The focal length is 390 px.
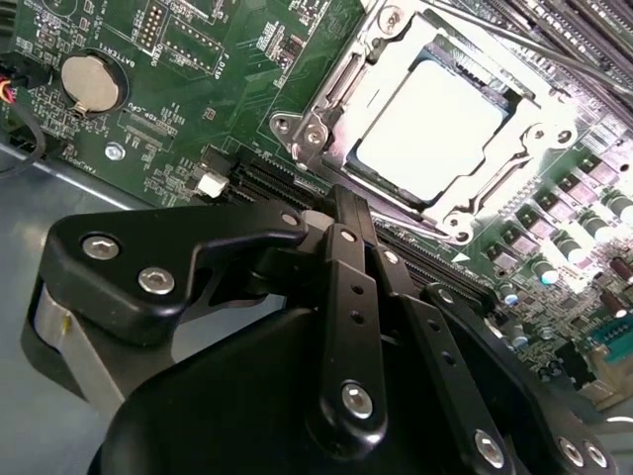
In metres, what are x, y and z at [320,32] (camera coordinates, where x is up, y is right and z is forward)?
(0.069, 0.002, 0.133)

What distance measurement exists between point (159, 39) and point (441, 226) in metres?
0.130

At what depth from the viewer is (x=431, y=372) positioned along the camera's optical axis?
0.077 metres

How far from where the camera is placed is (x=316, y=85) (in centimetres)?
14.3

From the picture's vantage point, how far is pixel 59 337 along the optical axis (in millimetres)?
74

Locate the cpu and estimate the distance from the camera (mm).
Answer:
(436, 135), 144 mm

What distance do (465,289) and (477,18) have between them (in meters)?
0.118

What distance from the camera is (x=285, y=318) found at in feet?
0.276

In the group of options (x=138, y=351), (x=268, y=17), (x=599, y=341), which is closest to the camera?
(x=138, y=351)

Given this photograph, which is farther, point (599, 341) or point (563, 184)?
point (599, 341)

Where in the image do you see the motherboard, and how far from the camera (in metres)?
(198, 90), 0.145 metres

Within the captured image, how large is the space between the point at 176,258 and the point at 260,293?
0.117 feet

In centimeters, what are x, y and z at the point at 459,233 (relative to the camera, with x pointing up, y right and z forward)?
(0.1, 6.5, 17.5)

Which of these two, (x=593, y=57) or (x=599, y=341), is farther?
(x=599, y=341)

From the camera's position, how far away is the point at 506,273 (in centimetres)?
18.9

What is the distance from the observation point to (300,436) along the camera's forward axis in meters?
0.061

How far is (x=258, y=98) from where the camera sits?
0.480ft

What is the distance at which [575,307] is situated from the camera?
0.656ft

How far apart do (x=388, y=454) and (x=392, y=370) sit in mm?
21
